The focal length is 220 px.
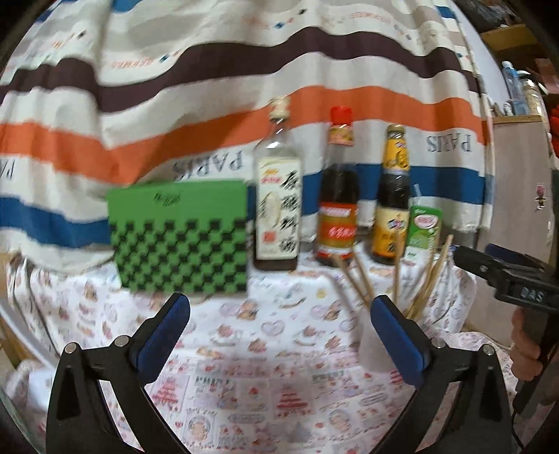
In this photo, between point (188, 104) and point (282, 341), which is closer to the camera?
point (188, 104)

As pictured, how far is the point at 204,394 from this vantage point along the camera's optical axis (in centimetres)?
22.2

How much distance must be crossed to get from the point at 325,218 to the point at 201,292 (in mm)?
205

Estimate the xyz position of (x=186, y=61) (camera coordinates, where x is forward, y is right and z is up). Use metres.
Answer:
(0.204, -0.126, 0.236)

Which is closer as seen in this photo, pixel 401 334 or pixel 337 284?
pixel 401 334

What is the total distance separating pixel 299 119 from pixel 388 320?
300 millimetres

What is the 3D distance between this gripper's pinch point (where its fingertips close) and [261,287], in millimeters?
157

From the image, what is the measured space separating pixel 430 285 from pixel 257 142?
371 millimetres

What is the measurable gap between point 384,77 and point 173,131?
1.179ft

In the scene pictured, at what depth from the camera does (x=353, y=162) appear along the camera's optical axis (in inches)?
12.04

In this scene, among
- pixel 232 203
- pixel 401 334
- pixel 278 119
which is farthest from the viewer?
pixel 278 119

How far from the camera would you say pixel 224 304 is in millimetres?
276

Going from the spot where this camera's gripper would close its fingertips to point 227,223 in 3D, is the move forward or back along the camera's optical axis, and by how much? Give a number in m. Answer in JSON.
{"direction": "forward", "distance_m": 0.097}

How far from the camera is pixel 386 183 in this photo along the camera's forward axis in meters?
0.317

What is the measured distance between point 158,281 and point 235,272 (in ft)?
0.326

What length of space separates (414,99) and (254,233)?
0.402 m

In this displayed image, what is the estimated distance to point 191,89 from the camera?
23.1cm

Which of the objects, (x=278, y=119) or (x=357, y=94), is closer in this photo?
(x=278, y=119)

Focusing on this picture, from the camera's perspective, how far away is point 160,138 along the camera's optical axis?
0.250 m

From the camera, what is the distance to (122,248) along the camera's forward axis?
0.688 ft

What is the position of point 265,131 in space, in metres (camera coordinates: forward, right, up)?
(0.338, -0.022, 0.173)

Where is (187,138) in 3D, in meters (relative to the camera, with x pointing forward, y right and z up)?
(0.285, -0.139, 0.146)

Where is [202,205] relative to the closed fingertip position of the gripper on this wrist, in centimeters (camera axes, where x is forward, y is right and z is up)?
(8.6, -8.1, 6.4)

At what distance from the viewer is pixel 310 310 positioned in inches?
12.01

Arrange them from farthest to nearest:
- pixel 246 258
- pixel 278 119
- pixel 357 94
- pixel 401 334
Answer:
pixel 357 94 → pixel 278 119 → pixel 246 258 → pixel 401 334

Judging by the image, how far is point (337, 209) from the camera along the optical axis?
307mm

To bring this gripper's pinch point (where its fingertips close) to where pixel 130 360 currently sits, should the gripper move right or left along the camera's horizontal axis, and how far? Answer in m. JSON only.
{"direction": "left", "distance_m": 0.053}
